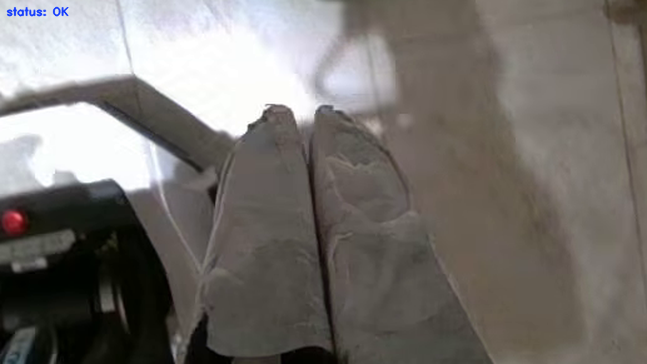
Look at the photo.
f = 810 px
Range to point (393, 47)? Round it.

116 cm

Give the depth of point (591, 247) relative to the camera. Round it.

121 cm

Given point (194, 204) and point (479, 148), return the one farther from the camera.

point (479, 148)

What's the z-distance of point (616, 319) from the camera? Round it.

124 cm

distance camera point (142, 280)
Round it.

103 cm

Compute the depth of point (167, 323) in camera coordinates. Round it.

107 cm

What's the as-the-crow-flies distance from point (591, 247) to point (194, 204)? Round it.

60 cm

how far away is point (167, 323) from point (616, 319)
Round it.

65 cm

